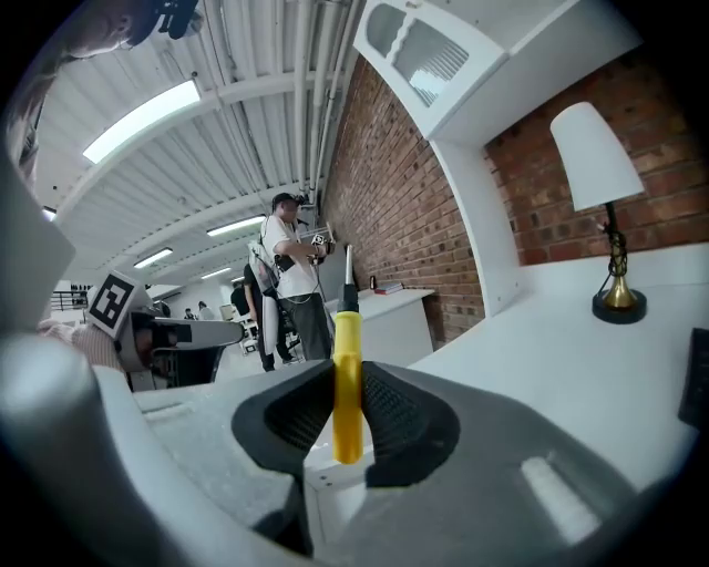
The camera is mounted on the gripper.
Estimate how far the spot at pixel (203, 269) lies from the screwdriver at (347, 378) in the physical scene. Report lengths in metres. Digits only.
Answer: 5.63
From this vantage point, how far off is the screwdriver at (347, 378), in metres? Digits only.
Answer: 0.10
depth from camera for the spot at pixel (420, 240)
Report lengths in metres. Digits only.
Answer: 0.97
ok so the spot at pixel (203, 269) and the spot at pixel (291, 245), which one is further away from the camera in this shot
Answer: spot at pixel (203, 269)
